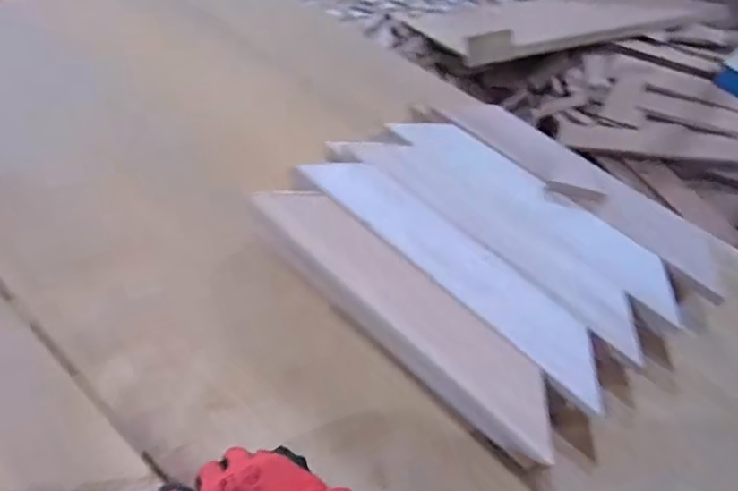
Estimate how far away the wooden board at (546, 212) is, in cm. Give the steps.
Edge pixels: (394, 126), (680, 320)
True size ≈ 36.7 cm
Size in the image = √((680 − 394)² + (320 − 126)²) = 346 px
Focal length ≈ 590 px
Distance from the camera = focal length × true size / size in the image = 590 × 36.7 / 346 = 62.6 cm
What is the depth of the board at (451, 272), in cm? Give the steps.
Edge pixels: (305, 166), (601, 408)
True size ≈ 36.2 cm
Size in the image = √((601 − 305)² + (408 − 166)²) = 382 px
Distance from the camera = focal length × true size / size in the image = 590 × 36.2 / 382 = 55.9 cm
